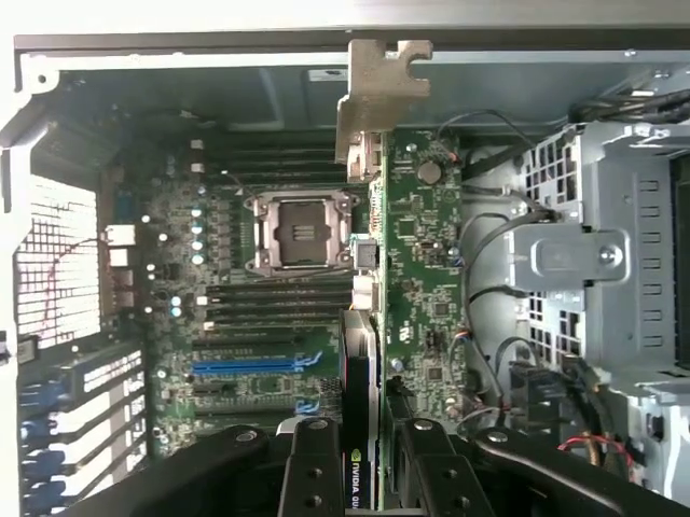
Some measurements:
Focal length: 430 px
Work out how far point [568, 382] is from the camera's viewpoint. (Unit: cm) About 31.0 cm
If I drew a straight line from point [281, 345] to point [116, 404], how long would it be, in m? About 0.136 m
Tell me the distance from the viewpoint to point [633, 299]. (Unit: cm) About 30.5 cm
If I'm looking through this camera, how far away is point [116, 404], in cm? About 32.4 cm
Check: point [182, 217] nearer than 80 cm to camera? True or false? True
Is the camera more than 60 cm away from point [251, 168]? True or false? False
